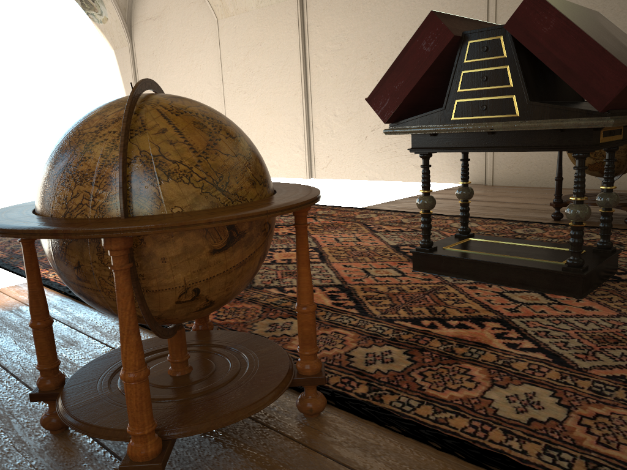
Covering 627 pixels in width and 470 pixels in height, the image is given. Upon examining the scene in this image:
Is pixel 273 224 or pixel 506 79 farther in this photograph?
pixel 506 79

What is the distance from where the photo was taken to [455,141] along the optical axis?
4016 mm

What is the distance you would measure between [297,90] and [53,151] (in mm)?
11700

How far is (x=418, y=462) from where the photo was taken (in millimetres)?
2005

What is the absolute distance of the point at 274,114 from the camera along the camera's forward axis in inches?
542

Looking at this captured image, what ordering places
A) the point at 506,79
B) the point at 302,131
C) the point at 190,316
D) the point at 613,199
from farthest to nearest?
the point at 302,131 > the point at 613,199 > the point at 506,79 > the point at 190,316

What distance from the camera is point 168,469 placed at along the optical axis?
2.04m

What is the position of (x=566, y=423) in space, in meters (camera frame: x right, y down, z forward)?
(1.01, 0.71, 2.16)

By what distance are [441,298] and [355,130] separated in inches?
353

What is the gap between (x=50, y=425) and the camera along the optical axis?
2.30 metres

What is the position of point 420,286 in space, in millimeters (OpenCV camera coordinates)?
(800, 306, 4063)

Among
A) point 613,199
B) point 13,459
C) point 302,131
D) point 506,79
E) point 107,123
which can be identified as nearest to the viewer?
point 107,123

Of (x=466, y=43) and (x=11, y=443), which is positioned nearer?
(x=11, y=443)

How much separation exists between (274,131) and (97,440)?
40.1 feet

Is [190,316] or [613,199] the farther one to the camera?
[613,199]

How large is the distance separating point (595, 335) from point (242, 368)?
197 cm

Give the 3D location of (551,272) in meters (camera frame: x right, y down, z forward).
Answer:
(1.61, 0.18, 3.68)

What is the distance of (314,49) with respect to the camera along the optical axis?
12.6 metres

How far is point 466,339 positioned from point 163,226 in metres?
2.03

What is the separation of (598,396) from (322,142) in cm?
1111

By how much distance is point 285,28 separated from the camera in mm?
12973

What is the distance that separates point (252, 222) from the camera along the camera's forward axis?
1953mm

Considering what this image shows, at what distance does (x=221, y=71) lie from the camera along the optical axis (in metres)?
14.9
